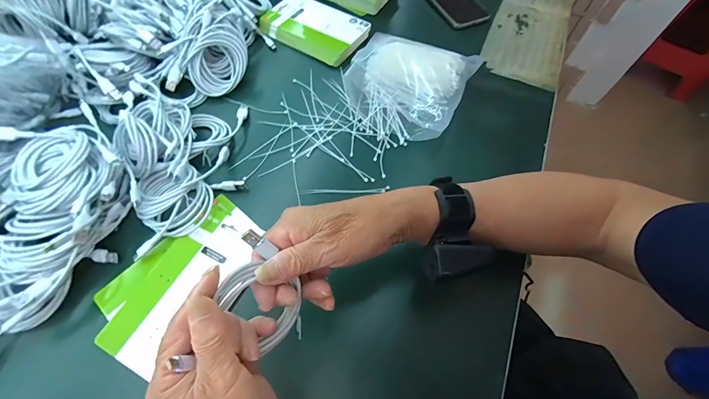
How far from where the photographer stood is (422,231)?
11.98 inches

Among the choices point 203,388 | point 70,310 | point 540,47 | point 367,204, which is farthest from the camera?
point 540,47

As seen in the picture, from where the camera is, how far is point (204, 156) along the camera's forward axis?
428 millimetres

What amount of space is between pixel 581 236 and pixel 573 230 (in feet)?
0.04

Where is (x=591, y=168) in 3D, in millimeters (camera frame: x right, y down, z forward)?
(1130, -147, 1525)

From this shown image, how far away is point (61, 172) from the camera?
1.143 ft

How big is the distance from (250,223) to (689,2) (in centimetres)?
135.8

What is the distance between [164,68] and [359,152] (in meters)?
0.32

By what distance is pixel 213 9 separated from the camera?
466mm

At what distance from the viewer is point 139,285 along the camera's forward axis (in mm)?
364

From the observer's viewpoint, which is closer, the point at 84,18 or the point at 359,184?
the point at 359,184

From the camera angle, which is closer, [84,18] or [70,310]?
[70,310]

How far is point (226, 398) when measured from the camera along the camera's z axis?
207 mm

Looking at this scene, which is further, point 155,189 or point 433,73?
point 433,73

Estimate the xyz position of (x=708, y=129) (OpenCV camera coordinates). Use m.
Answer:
(1.292, -0.256, 1.166)

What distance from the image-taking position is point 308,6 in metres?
0.57

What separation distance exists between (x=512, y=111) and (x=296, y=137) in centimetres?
32.8

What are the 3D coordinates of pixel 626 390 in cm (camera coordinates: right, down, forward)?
(34.4, 24.1, 40.4)

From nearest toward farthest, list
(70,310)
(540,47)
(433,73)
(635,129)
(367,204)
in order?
(367,204)
(70,310)
(433,73)
(540,47)
(635,129)

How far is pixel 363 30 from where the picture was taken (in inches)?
21.43

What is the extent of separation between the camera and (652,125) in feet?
4.24

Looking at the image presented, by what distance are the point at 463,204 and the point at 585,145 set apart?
1.54 metres

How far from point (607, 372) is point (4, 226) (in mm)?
743
